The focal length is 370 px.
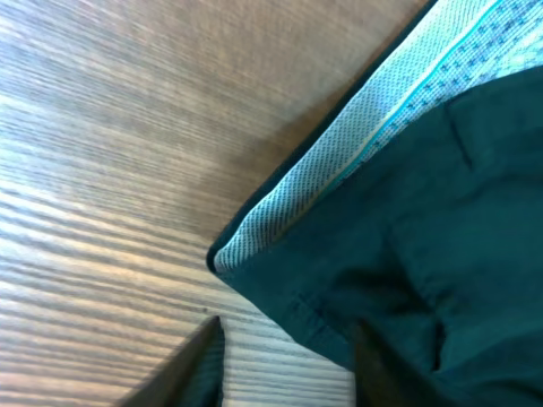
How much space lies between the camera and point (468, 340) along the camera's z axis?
0.211 metres

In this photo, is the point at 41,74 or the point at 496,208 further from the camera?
the point at 496,208

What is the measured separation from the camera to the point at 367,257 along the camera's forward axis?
0.170 metres

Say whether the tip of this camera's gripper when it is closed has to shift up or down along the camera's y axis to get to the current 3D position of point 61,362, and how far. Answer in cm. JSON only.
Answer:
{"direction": "down", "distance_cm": 3.5}

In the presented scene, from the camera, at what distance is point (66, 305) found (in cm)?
15.1

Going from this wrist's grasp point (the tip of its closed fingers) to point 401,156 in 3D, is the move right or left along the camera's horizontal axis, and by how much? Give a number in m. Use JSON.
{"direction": "right", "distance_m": 0.051}

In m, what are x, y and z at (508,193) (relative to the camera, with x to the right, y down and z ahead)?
(0.116, -0.005, 0.172)

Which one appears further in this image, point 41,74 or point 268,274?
point 268,274

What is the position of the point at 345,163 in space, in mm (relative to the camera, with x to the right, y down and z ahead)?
(31, -16, 149)

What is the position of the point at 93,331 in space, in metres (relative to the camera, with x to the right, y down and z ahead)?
(-0.076, 0.055, 0.160)

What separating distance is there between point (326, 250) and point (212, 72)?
0.286 feet

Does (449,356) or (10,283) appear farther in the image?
(449,356)

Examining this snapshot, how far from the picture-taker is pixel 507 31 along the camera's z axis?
140 millimetres

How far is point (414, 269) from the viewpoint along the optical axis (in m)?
0.179

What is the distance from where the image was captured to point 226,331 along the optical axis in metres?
0.183

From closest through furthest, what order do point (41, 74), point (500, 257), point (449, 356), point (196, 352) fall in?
point (196, 352) → point (41, 74) → point (500, 257) → point (449, 356)

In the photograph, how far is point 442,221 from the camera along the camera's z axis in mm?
171

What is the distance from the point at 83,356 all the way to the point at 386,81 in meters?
0.173

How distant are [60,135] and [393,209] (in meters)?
0.132

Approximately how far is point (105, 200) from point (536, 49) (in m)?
0.182

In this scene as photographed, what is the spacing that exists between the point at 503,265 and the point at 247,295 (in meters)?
0.140

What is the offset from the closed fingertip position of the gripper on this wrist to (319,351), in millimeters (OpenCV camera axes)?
(20, 41, 91)

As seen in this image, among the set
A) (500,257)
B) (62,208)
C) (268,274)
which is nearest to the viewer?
(62,208)

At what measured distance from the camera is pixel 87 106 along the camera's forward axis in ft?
0.394

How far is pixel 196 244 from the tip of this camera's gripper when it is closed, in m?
0.071

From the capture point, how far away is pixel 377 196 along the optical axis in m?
0.159

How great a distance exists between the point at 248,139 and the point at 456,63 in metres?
0.088
